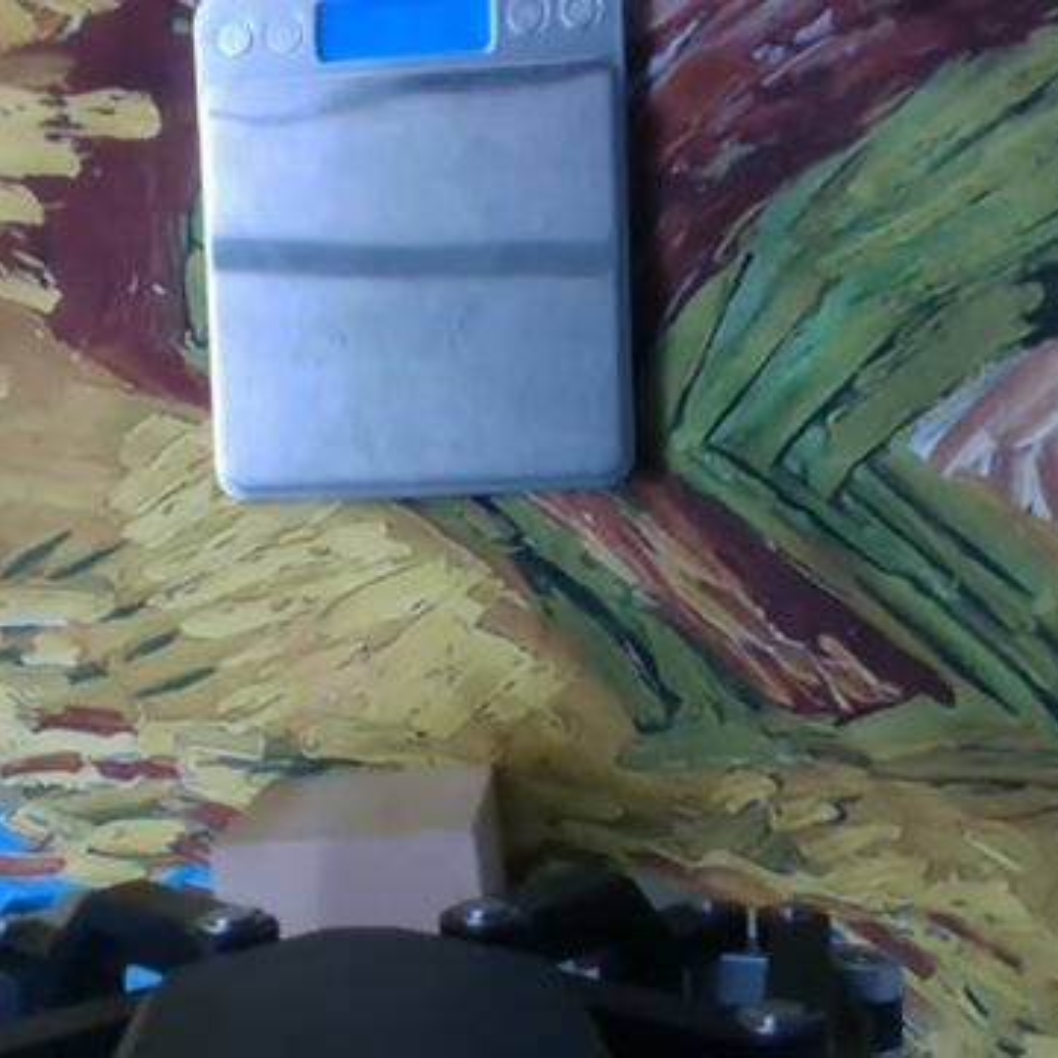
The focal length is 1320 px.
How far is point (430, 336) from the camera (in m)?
0.31
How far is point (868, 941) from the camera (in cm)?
31.8
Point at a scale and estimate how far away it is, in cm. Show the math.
Position in the image: (415, 119)
Edge pixels: (206, 251), (626, 241)
Apparent span = √((626 − 206)² + (251 − 241)²) = 420 px
True span ≈ 9.9 cm
Depth = focal length × true span / apparent span = 1320 × 9.9 / 420 = 31.1 cm
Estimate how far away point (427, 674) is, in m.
0.33
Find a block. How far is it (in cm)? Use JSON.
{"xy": [362, 847], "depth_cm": 27.6}
